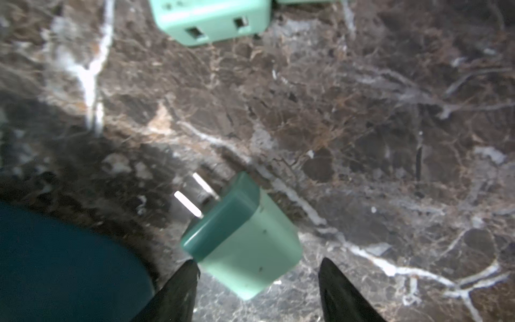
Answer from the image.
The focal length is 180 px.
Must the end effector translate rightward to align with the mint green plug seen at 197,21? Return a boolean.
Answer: false
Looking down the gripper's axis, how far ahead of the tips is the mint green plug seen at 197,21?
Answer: The mint green plug seen at 197,21: 0.5 in.
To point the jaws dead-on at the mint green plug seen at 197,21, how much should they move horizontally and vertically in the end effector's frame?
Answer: Move 0.8 in to the left and 4.0 in up.
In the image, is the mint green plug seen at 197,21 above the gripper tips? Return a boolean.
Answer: True.
